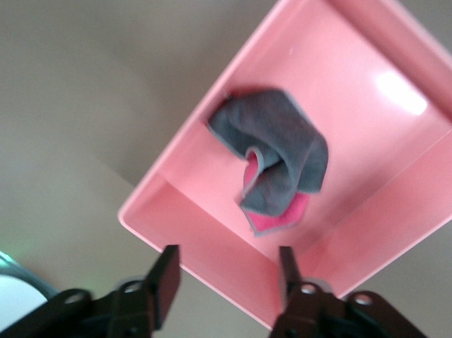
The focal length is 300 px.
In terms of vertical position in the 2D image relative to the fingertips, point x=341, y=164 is further up.
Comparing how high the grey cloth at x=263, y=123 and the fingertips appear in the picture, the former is higher.
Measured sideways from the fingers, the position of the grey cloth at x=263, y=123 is 2.6 cm right.
